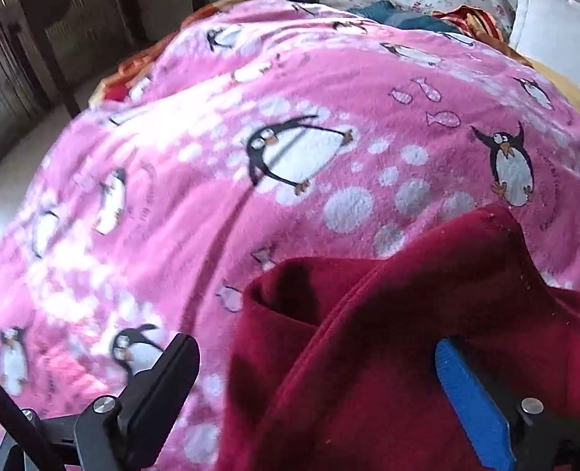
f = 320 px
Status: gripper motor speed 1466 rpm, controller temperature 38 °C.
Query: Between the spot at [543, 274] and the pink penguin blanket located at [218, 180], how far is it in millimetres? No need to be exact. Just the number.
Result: 187
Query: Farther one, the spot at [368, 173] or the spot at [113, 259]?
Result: spot at [113, 259]
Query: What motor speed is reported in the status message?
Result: 1466 rpm
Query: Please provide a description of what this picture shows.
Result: The picture shows a crumpled dark red piece of fabric lying on a pink, penguin-patterned cloth, with dark gripper fingers visible at the lower edge.
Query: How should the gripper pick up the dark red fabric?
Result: It should pinch a raised fold of the dark red fabric and lift gently, taking care not to catch the cloth beneath.
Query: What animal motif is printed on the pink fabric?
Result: The pink fabric is printed with penguins.
